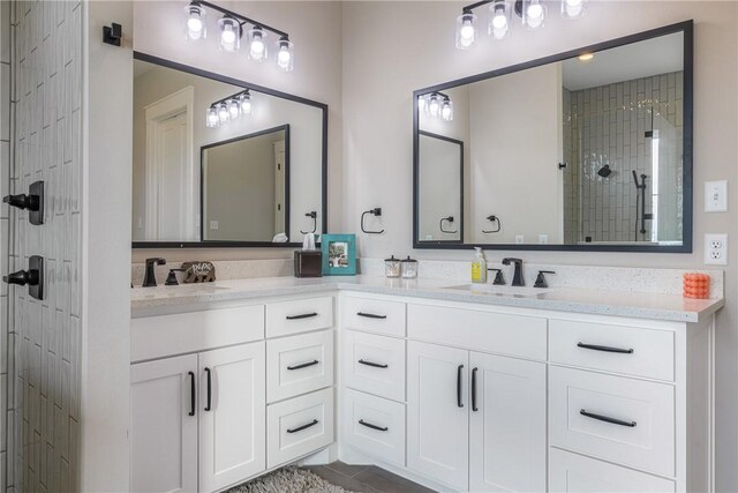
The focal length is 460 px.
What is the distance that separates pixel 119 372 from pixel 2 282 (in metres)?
0.60

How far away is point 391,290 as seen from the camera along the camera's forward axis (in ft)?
6.66

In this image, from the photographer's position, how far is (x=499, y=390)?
5.72 ft

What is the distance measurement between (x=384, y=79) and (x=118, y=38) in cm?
204

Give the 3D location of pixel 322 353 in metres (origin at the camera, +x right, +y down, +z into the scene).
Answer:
(-0.22, 0.51, 2.21)

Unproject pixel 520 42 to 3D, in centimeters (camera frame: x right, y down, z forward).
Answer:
(75, -100, 227)

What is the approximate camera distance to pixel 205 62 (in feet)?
7.79

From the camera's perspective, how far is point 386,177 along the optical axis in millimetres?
2830

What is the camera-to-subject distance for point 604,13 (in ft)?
6.59

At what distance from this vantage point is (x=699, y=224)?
1.78 meters

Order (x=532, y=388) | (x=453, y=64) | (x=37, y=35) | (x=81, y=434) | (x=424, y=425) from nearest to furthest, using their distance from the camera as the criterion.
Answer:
(x=81, y=434), (x=37, y=35), (x=532, y=388), (x=424, y=425), (x=453, y=64)

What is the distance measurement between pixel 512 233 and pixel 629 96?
30.2 inches

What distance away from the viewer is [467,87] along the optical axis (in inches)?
96.7

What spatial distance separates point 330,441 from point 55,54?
1.92 metres

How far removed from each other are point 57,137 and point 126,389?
0.60 metres

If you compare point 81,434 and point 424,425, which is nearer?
point 81,434

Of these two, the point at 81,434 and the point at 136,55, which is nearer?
the point at 81,434

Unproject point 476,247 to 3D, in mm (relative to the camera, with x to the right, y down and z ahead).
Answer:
(551, 6, 2355)

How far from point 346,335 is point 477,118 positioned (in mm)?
1309

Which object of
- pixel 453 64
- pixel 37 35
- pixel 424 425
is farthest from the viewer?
pixel 453 64

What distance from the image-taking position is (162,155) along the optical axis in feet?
7.20

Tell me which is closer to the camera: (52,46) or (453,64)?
(52,46)

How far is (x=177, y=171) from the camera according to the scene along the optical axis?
2242 millimetres
